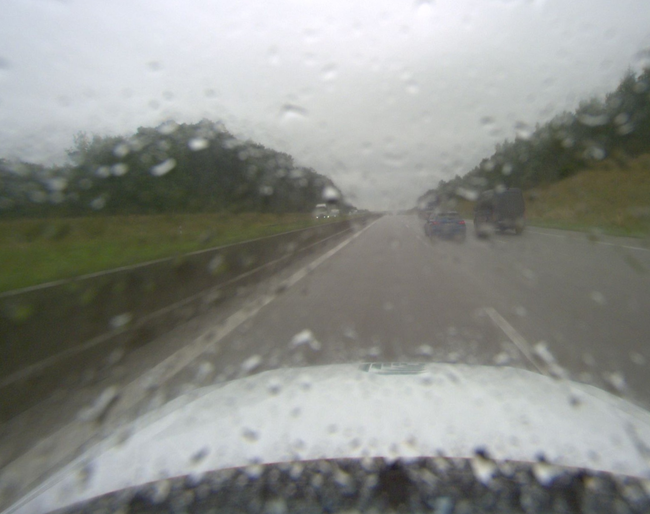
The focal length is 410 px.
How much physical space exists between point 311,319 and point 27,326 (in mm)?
3158

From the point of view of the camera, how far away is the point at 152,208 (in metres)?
68.1

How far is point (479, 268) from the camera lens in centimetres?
982

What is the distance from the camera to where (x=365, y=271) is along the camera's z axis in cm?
1027

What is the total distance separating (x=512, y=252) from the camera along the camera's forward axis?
20.9 metres

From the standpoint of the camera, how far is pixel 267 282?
918cm

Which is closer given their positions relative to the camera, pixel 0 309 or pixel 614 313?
pixel 0 309

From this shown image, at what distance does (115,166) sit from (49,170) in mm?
9719

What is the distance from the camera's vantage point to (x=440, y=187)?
64.5 meters

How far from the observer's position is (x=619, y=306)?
5.79 metres

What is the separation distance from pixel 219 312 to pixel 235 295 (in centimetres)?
127

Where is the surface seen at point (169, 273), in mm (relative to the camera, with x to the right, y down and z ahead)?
(-2064, 184, 6106)

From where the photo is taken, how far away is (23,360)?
3.90 meters

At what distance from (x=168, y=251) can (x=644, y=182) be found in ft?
120

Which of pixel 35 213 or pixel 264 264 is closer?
pixel 264 264

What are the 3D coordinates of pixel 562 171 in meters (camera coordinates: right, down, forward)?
(33.28, -11.51, 52.35)

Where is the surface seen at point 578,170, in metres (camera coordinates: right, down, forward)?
(35.31, -11.55, 51.83)

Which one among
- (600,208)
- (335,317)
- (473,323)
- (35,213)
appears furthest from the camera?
(35,213)

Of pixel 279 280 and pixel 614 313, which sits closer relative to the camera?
pixel 614 313

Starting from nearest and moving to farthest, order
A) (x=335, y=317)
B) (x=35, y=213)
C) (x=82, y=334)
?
(x=82, y=334), (x=335, y=317), (x=35, y=213)

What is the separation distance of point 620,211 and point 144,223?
157 ft

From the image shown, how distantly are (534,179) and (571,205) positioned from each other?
3047 centimetres

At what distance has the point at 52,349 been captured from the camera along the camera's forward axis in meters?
4.23
